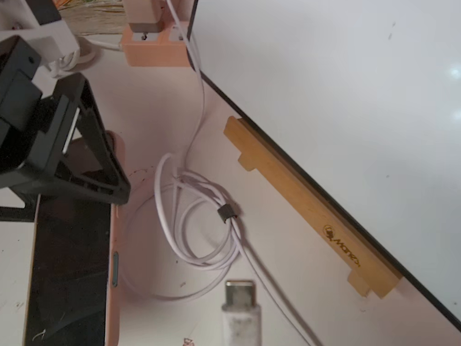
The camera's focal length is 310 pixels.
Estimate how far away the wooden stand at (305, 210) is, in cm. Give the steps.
Physical size ~ 19.1 cm
Edges: (223, 129), (389, 293)
Size in the image = sqrt((389 - 223)**2 + (293 - 129)**2) = 233 px
Depth = focal length * physical size / size in the image = 310 * 19.1 / 233 = 25.4 cm
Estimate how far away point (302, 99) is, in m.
0.253
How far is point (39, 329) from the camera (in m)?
0.204
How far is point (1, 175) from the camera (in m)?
0.143
